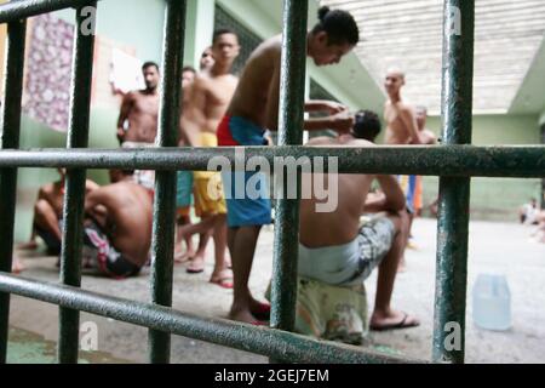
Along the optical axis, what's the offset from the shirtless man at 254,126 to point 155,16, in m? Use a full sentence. Taking the shirtless man at 254,126 as the reference, point 155,16 is farther away by 2.51 meters.
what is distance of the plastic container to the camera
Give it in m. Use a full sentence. From where the picture was taken, the plastic container is about 2.87 meters away.
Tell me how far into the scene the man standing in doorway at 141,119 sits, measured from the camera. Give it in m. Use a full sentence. In camera coordinates, the man standing in doorway at 141,119 has a depth of 4.72 meters.
